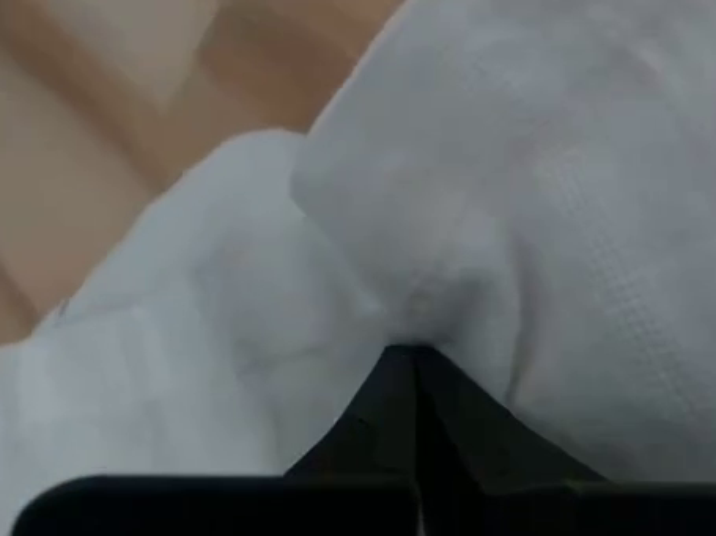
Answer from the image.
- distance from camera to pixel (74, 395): 16.3 centimetres
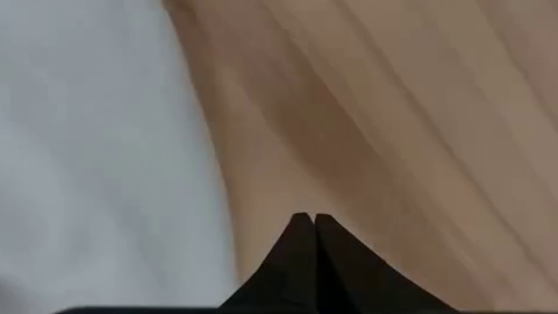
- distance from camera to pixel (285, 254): 7.7 centimetres
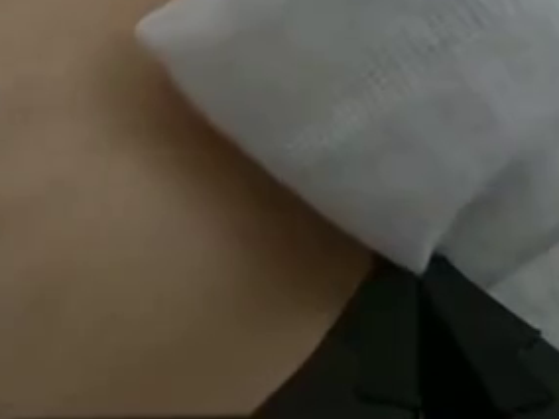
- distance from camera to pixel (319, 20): 9.6 centimetres
